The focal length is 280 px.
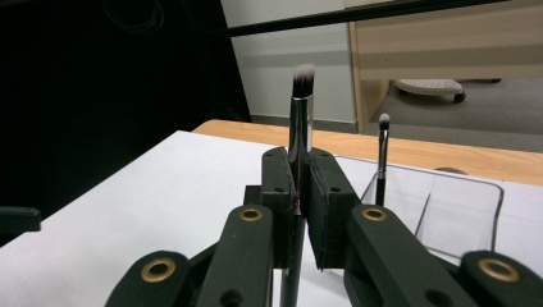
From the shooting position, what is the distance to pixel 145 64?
1418 millimetres

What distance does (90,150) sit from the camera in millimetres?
1253

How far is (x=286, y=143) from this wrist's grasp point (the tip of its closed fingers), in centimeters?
42.5

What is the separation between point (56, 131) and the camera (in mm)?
1136

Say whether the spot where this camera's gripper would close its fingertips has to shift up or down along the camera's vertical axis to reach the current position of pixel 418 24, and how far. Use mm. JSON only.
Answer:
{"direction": "up", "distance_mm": 550}

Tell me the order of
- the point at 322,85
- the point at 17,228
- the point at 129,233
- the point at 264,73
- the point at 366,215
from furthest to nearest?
the point at 264,73 → the point at 322,85 → the point at 129,233 → the point at 17,228 → the point at 366,215

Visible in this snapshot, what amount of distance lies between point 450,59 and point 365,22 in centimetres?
39.8

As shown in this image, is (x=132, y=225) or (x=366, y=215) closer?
(x=366, y=215)

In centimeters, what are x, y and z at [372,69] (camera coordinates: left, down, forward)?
(-50.4, -41.6, 138.3)

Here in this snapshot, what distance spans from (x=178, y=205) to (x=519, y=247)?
403mm

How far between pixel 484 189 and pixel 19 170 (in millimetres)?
1407

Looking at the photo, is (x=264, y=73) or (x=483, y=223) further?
(x=264, y=73)

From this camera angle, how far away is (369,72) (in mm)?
1399

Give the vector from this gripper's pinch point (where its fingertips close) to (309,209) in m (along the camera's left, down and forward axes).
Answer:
(-0.004, 0.012, -0.018)

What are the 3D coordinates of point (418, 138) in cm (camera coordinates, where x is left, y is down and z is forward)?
(-75.3, -7.4, 141.8)

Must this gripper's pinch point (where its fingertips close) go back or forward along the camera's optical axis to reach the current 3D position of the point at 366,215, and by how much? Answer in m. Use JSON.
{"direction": "back", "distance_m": 0.041}

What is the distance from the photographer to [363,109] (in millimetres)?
1534

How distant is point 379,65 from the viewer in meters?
1.353

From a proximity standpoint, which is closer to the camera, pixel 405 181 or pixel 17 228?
pixel 405 181

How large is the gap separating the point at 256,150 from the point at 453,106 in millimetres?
1555

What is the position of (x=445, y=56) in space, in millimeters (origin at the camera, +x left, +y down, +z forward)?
(-747, -414, 1186)

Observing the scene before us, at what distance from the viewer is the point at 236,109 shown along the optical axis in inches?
66.30

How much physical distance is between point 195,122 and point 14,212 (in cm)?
146.9

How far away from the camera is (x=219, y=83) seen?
1608mm

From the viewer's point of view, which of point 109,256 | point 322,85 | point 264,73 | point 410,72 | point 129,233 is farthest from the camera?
point 264,73

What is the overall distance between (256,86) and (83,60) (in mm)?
941

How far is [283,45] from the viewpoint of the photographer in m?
1.540
